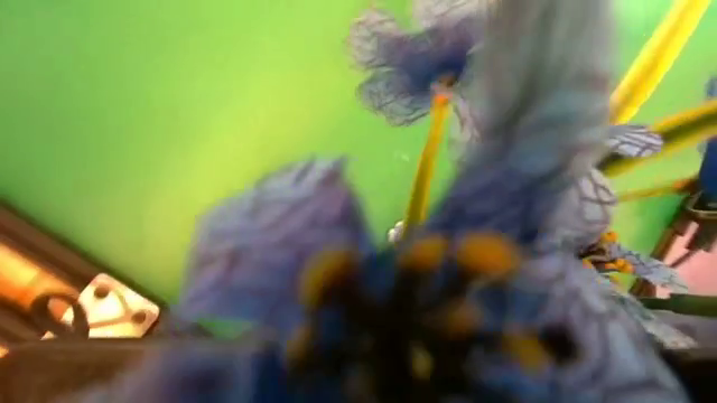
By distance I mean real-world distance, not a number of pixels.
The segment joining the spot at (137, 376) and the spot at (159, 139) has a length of 26.9 cm.
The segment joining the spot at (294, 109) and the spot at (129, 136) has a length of 12.2 cm.
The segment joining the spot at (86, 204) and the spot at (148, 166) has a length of 4.8 cm.
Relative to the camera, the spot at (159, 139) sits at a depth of 26.6 cm.
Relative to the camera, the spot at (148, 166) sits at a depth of 26.3 cm.
